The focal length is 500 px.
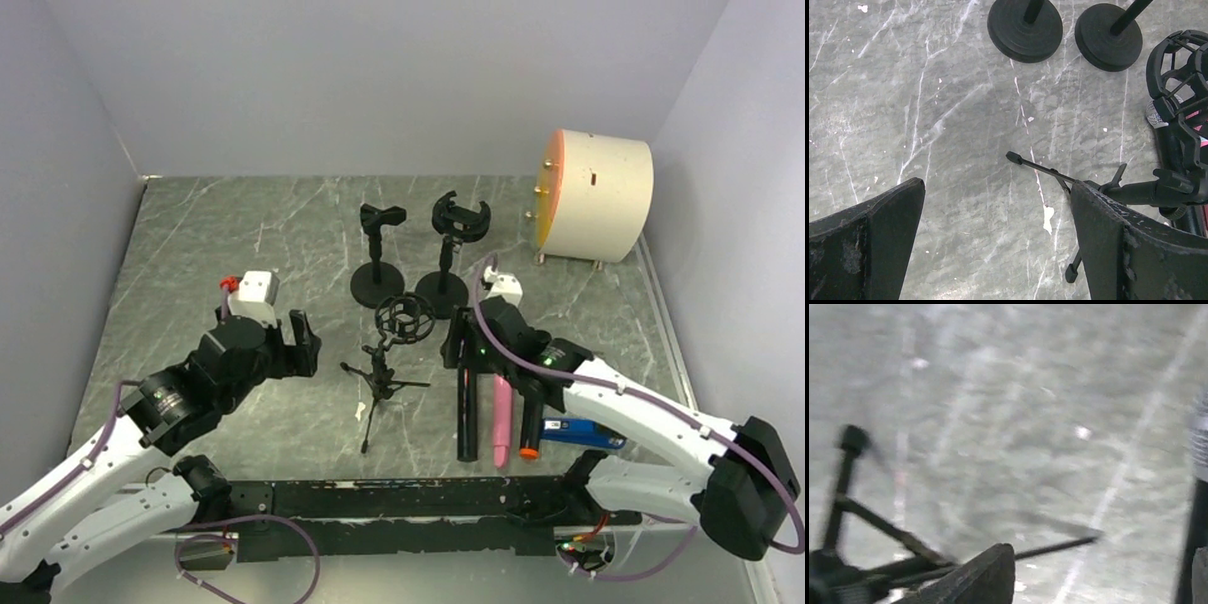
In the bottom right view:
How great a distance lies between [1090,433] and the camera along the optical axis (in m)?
0.261

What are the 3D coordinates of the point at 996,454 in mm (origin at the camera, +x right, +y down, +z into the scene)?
(-6, 1, 290)

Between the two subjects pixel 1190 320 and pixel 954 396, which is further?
pixel 954 396

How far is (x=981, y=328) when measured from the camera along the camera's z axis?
0.966ft

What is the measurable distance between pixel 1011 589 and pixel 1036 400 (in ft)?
0.477

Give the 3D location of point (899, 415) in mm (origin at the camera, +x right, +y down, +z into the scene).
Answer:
(-63, -22, 325)

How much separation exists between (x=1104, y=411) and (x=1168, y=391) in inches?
1.38

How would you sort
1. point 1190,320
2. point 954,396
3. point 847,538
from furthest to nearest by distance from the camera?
point 847,538 > point 954,396 > point 1190,320

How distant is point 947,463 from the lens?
307 millimetres

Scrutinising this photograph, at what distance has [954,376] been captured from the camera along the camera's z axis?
30.4cm

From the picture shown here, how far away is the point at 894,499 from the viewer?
0.327 meters

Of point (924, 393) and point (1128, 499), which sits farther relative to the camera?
point (924, 393)

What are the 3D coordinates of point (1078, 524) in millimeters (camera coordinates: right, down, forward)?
(37, 37, 264)

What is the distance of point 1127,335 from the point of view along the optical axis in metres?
0.250

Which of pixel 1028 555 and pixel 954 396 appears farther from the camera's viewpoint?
pixel 954 396

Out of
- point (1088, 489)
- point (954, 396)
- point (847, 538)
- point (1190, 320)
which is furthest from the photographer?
point (847, 538)

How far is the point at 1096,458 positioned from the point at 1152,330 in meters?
0.070

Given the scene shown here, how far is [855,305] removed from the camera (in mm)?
341

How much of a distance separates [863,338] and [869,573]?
6.14 inches

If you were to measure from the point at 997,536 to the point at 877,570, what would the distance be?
6.7cm

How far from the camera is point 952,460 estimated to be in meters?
0.305

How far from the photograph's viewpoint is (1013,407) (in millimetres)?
284
